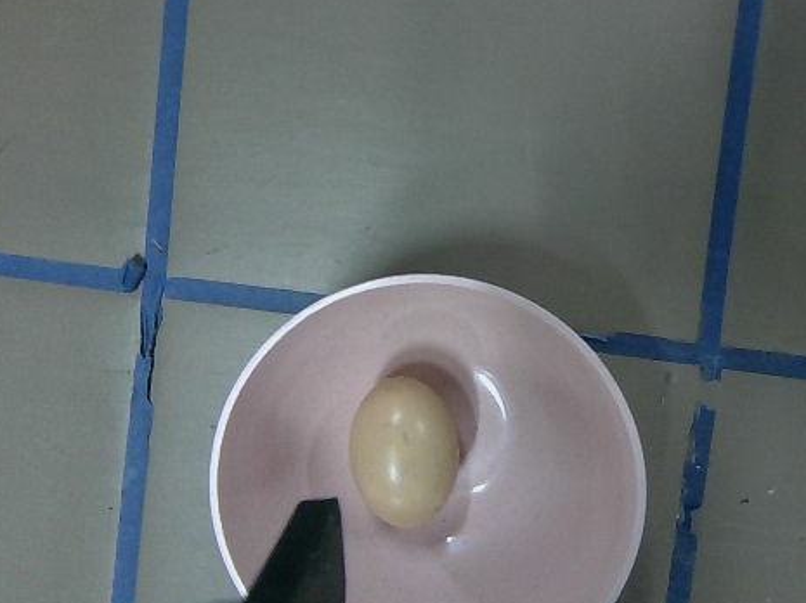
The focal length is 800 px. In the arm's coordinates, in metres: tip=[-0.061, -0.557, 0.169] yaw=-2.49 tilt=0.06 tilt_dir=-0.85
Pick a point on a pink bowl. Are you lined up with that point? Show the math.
Pink bowl: at (559, 385)
Where the gripper would land: (554, 365)
Error right in the image ≈ 0.001 m
Error up in the image ≈ -0.010 m
Image right, in the arm's axes = (cos(yaw), sin(yaw)) = (cos(-2.49), sin(-2.49)) = (-0.795, -0.606)
Image up, in the arm's axes = (-sin(yaw), cos(yaw)) = (0.606, -0.795)
Move = error right × image right + error up × image up = 0.001 × (-0.795, -0.606) + (-0.010) × (0.606, -0.795) = (-0.007, 0.007) m
New position = tip + move = (-0.061, -0.557) + (-0.007, 0.007) = (-0.068, -0.550) m
Distance to move = √((-0.007)² + 0.007²) = 0.010 m
Lined up (within 0.02 m)? 0.010 < 0.02, so yes
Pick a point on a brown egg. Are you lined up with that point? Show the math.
Brown egg: at (406, 454)
Where the gripper would land: (554, 365)
Error right in the image ≈ -0.056 m
Error up in the image ≈ -0.032 m
Image right, in the arm's axes = (cos(yaw), sin(yaw)) = (cos(-2.49), sin(-2.49)) = (-0.795, -0.606)
Image up, in the arm's axes = (-sin(yaw), cos(yaw)) = (0.606, -0.795)
Move = error right × image right + error up × image up = -0.056 × (-0.795, -0.606) + (-0.032) × (0.606, -0.795) = (0.025, 0.059) m
New position = tip + move = (-0.061, -0.557) + (0.025, 0.059) = (-0.036, -0.498) m
Distance to move = √(0.025² + 0.059²) = 0.064 m
Lined up (within 0.02 m)? 0.064 ≥ 0.02, so no
